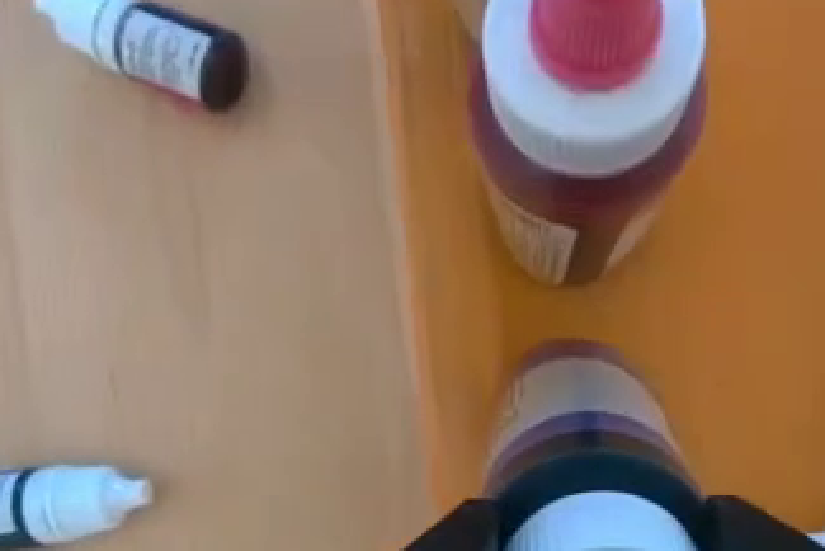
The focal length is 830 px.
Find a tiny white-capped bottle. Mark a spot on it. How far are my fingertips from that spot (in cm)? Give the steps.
Where the fingertips would meet: at (586, 536), depth: about 11.0 cm
Tiny white-capped bottle: at (41, 506), depth: about 18.2 cm
Forward = object depth - fingertip depth = 18.2 - 11.0 = 7.2 cm
Right of the fingertips: about -11.4 cm
Down from the fingertips: about 0.6 cm
Total distance = sqrt(forward^2 + right^2 + down^2) = sqrt(7.2^2 + (-11.4)^2 + 0.6^2) = 13.5 cm
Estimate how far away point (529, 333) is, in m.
0.194
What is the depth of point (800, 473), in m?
0.191
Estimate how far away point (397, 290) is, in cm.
19.6
